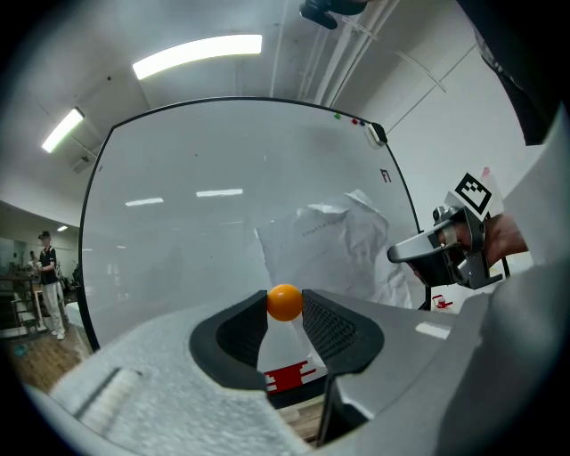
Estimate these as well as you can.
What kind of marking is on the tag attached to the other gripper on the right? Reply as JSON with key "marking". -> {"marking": "black and white square fiducial pattern"}
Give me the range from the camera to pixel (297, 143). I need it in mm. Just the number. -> 358
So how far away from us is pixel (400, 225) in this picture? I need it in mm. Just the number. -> 404
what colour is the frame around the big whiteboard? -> Black
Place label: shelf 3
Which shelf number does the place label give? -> Shelf 3
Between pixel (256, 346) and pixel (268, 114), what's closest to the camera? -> pixel (256, 346)
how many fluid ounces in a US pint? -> 16 fluid ounces
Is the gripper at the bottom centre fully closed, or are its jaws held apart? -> Its jaws are held slightly apart, so it isn't fully closed.
